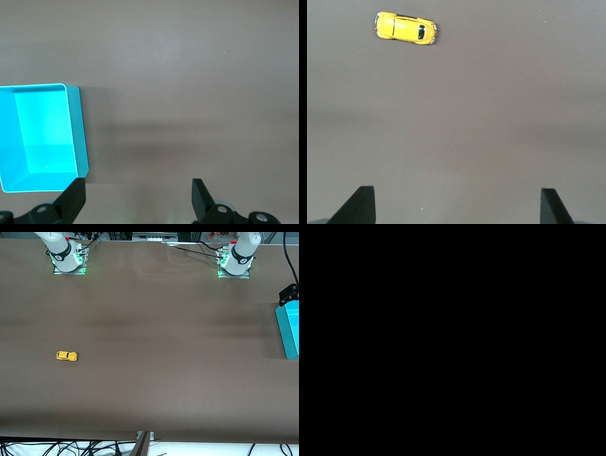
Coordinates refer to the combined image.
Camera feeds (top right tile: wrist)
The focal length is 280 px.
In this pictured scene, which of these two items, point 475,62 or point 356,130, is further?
point 356,130

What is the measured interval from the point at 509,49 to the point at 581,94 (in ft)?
0.564

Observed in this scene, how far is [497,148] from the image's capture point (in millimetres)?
598

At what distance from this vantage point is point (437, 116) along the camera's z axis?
0.585 metres

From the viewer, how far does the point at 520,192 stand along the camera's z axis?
0.628 metres

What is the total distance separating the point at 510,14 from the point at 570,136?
27.6cm

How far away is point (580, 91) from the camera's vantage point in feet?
1.777

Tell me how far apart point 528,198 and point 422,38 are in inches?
16.28

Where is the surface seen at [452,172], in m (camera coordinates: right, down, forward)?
(-0.008, 0.130, 0.625)

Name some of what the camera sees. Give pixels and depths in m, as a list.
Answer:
- car (406,28): 0.496 m

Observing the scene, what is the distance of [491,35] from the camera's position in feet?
1.710

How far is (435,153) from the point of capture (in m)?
0.613

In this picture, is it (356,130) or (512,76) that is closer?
(512,76)

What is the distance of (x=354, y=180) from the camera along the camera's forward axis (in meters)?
0.652

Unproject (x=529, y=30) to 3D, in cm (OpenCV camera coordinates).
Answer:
(13.6, -15.3, 51.2)

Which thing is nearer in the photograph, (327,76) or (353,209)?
(353,209)

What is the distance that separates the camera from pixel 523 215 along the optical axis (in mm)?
648

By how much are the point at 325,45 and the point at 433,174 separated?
0.343 metres
